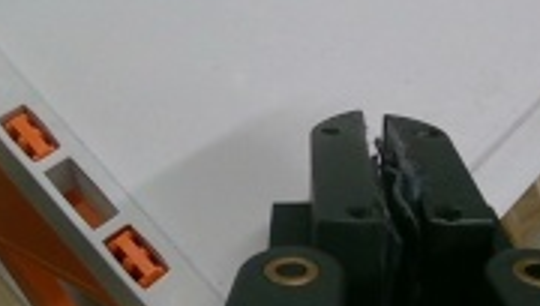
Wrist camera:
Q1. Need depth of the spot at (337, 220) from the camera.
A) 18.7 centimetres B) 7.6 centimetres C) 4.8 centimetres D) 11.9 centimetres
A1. B) 7.6 centimetres

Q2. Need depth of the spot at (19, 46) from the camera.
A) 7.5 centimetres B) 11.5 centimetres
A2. B) 11.5 centimetres

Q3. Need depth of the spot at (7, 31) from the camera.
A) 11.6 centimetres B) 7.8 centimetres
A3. A) 11.6 centimetres

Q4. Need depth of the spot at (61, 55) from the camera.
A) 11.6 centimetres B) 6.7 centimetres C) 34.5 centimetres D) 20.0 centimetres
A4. A) 11.6 centimetres

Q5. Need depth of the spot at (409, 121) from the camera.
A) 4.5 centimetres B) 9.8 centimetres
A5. B) 9.8 centimetres

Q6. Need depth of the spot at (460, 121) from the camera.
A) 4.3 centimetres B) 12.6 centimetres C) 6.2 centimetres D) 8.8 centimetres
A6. B) 12.6 centimetres

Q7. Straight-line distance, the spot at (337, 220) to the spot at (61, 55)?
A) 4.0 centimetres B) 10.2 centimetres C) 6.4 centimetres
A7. C) 6.4 centimetres

